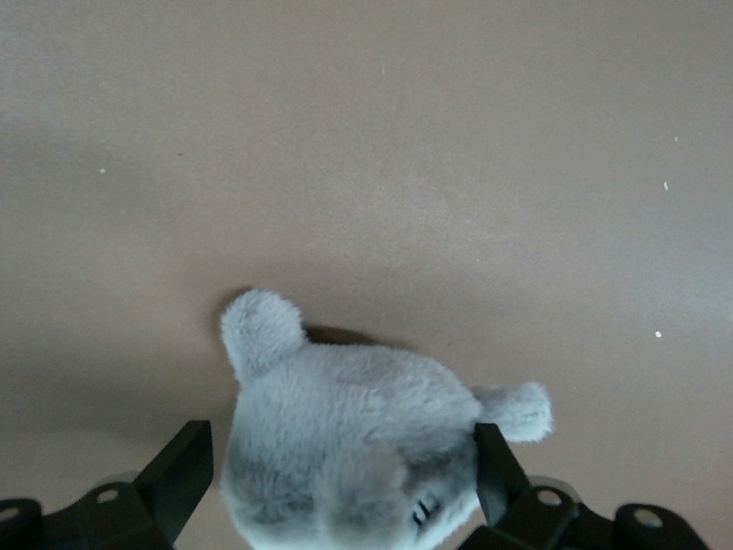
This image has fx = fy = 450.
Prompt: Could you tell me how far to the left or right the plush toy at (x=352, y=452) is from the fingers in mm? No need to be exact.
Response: 5mm to the right.

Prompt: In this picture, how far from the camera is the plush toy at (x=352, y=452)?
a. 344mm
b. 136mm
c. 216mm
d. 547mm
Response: b. 136mm

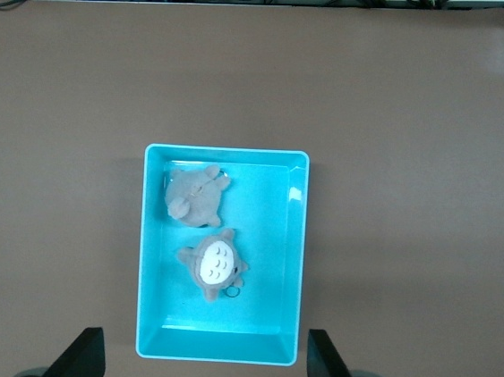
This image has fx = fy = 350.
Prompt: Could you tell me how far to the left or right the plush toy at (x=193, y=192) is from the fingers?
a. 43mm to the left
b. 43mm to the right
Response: a. 43mm to the left

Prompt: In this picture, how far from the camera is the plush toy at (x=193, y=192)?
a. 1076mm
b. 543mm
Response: b. 543mm

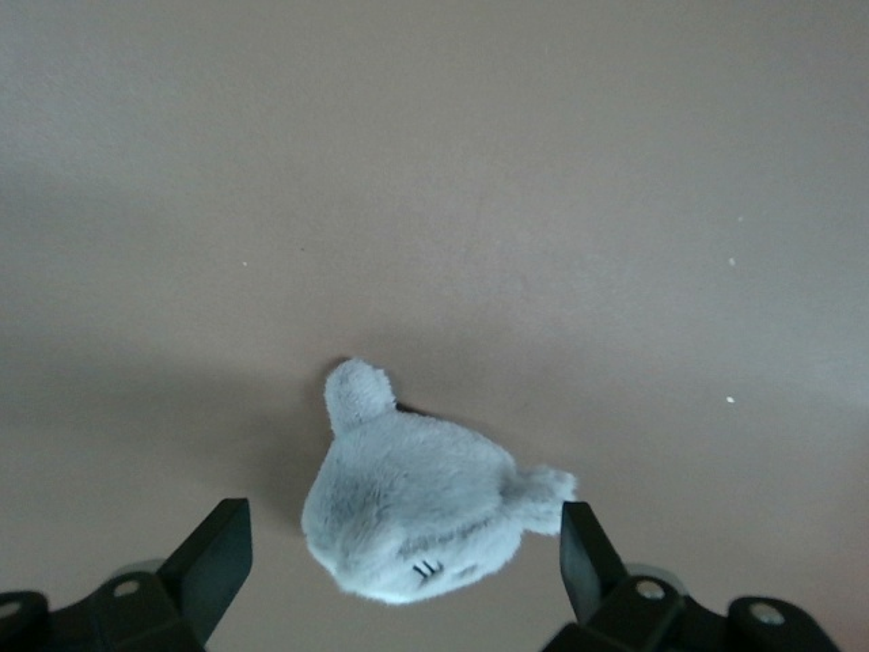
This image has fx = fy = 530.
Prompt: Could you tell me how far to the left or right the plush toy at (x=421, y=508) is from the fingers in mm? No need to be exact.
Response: 4mm to the right.

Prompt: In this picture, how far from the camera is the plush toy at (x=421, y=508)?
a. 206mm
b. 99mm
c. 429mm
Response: a. 206mm

